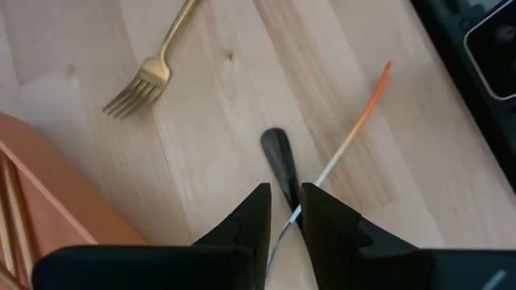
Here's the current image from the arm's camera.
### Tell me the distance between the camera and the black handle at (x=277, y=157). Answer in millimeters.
That's 164 millimetres.

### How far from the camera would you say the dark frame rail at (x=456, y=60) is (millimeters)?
158 millimetres from the camera.

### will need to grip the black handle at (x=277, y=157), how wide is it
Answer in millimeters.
roughly 15 millimetres

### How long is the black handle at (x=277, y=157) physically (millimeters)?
I'd put the black handle at (x=277, y=157) at 53 millimetres.

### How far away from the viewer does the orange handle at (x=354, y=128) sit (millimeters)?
It's 163 millimetres away.

